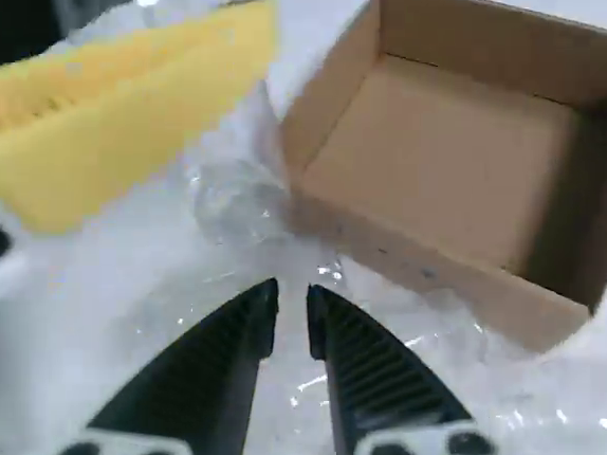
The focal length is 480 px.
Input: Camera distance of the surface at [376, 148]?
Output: Around 29.2 centimeters.
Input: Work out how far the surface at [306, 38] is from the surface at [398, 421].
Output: I get 31.7 centimeters.
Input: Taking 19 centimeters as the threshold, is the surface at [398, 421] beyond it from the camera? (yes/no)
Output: no
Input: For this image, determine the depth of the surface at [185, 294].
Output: Maybe 26.1 centimeters.
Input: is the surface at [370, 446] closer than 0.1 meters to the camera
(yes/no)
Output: yes
